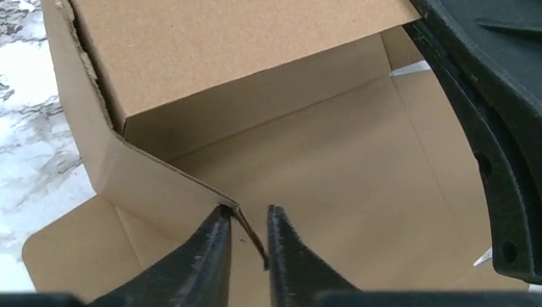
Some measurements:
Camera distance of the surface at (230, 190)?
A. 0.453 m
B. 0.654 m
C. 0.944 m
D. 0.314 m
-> D. 0.314 m
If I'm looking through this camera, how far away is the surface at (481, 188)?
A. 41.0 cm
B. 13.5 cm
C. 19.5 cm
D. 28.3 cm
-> A. 41.0 cm
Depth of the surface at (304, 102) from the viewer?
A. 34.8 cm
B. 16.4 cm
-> A. 34.8 cm
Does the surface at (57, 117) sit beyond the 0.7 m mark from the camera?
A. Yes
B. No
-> B. No
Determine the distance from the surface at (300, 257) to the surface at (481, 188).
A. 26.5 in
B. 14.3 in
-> B. 14.3 in
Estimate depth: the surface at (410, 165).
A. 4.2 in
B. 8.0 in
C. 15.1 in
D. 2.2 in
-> C. 15.1 in
